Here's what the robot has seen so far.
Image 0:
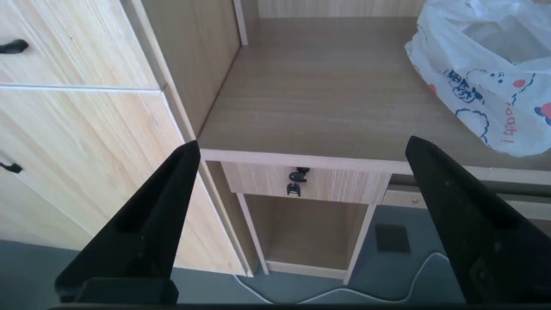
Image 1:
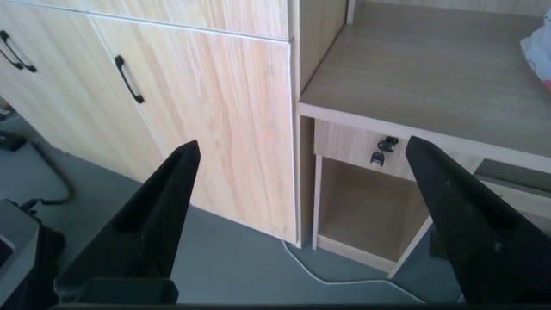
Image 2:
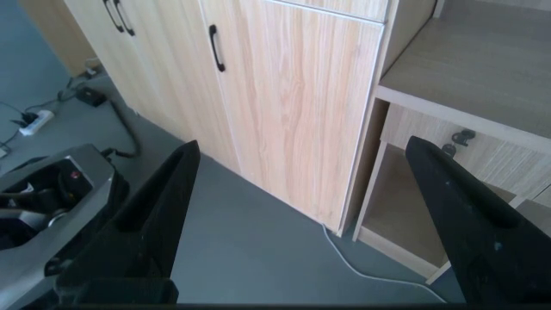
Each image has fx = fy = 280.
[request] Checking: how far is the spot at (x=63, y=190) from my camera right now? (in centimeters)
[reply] 101.8
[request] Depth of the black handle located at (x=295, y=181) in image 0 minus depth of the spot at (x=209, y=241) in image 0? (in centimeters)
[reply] -25.4
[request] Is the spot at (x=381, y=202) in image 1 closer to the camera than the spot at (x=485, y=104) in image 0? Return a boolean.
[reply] False
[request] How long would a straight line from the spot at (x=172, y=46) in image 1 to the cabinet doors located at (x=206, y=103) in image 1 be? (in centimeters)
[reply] 13.0
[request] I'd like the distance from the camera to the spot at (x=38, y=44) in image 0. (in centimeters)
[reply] 34.2
